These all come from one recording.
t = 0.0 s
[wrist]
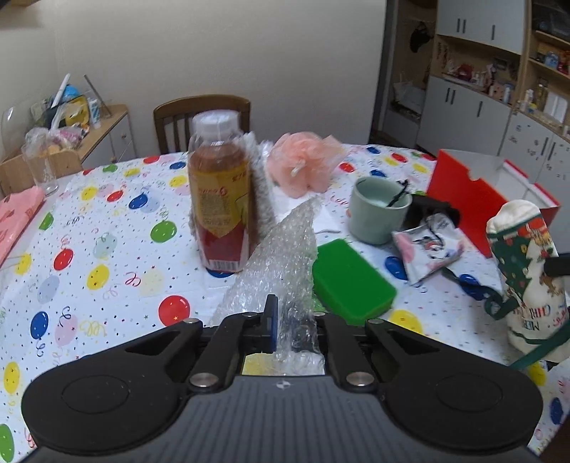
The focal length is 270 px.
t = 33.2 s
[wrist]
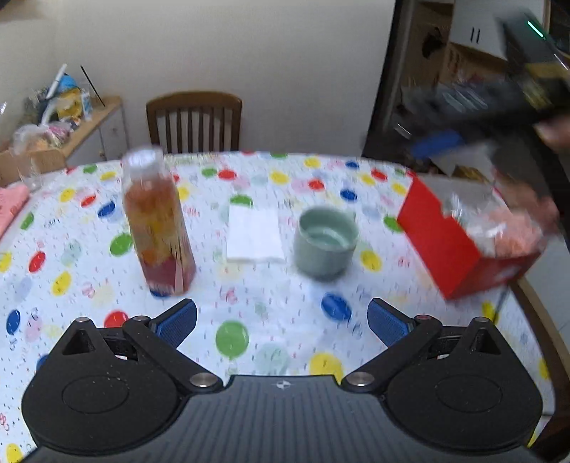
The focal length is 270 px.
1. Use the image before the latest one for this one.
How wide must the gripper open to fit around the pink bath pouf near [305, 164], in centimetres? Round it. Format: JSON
{"value_cm": 12}
